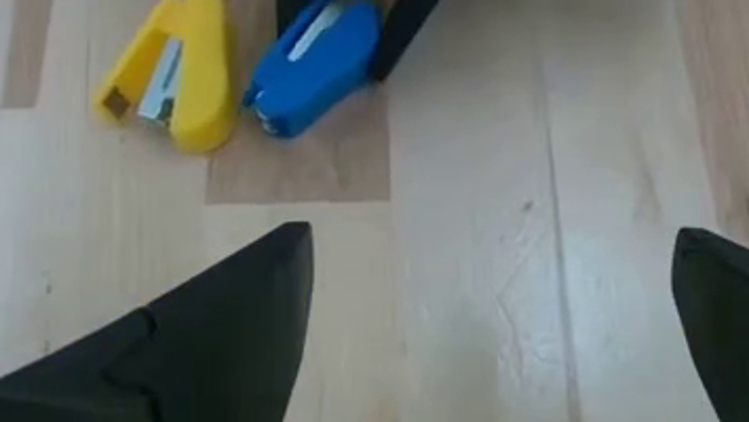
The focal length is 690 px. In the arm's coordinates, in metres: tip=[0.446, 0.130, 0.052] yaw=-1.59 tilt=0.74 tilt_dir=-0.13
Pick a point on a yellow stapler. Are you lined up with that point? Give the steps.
Yellow stapler: pixel (169, 83)
Going straight down, the gripper lands at: (449, 308)
Gap right in the image ~ -0.070 m
Gap up in the image ~ 0.050 m
Image right, in the arm's axes = (cos(yaw), sin(yaw)) = (cos(-1.59), sin(-1.59)) = (-0.019, -1.000)
Image up, in the arm's axes = (-sin(yaw), cos(yaw)) = (1.000, -0.019)
Move = gap right * image right + gap up * image up = -0.070 * (-0.019, -1.000) + 0.050 * (1.000, -0.019) = (0.051, 0.069) m
New position = tip + move = (0.446, 0.130) + (0.051, 0.069) = (0.497, 0.199) m
Distance to move = sqrt(0.051**2 + 0.069**2) = 0.086 m
Lined up (within 0.02 m)? 0.086 >= 0.02, so no
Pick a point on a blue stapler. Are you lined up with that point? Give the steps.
Blue stapler: pixel (311, 68)
Going straight down, the gripper lands at: (449, 308)
Gap right in the image ~ -0.036 m
Gap up in the image ~ 0.054 m
Image right, in the arm's axes = (cos(yaw), sin(yaw)) = (cos(-1.59), sin(-1.59)) = (-0.019, -1.000)
Image up, in the arm's axes = (-sin(yaw), cos(yaw)) = (1.000, -0.019)
Move = gap right * image right + gap up * image up = -0.036 * (-0.019, -1.000) + 0.054 * (1.000, -0.019) = (0.055, 0.035) m
New position = tip + move = (0.446, 0.130) + (0.055, 0.035) = (0.501, 0.165) m
Distance to move = sqrt(0.055**2 + 0.035**2) = 0.065 m
Lined up (within 0.02 m)? 0.065 >= 0.02, so no
